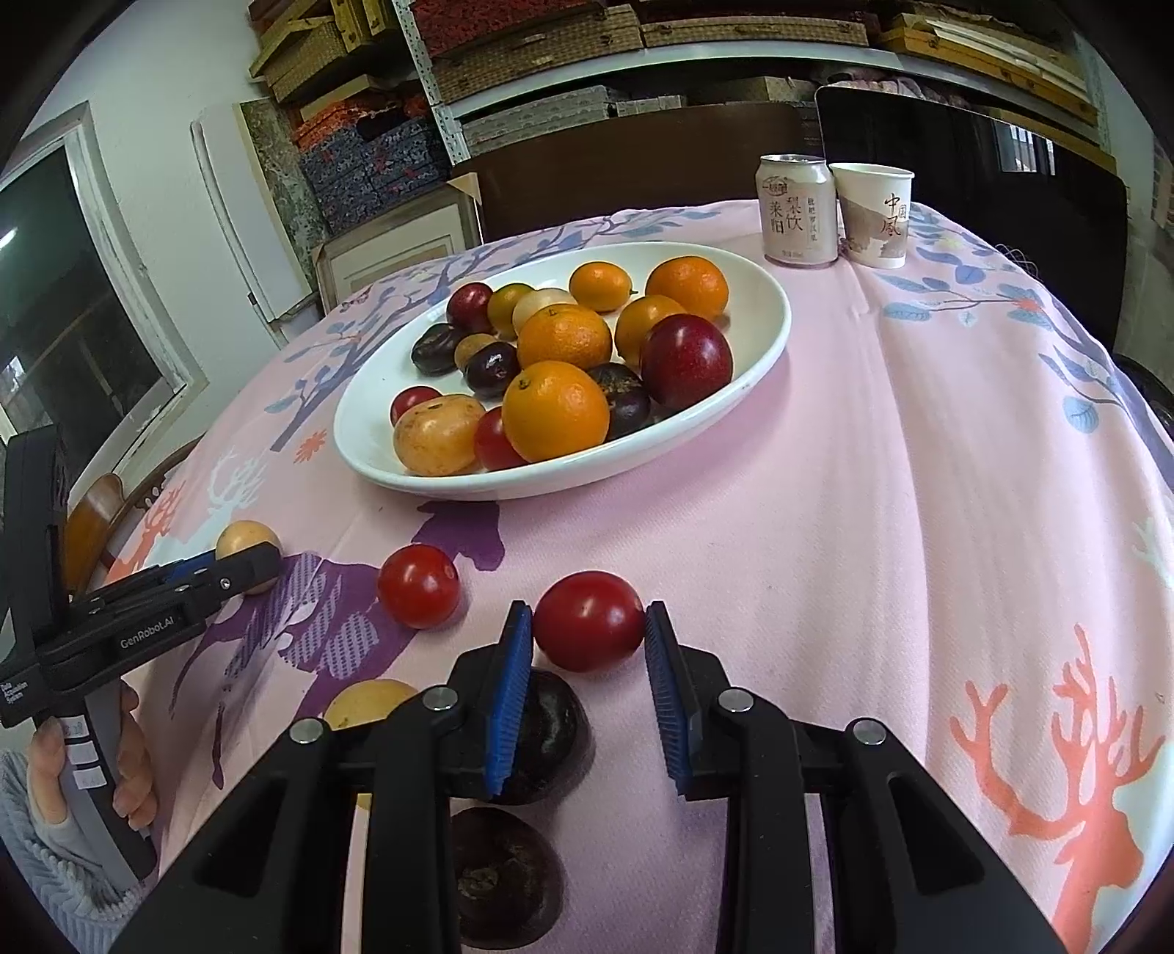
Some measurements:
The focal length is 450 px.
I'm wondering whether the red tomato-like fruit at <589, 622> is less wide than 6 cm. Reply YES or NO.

YES.

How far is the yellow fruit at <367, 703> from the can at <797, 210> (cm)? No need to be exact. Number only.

38

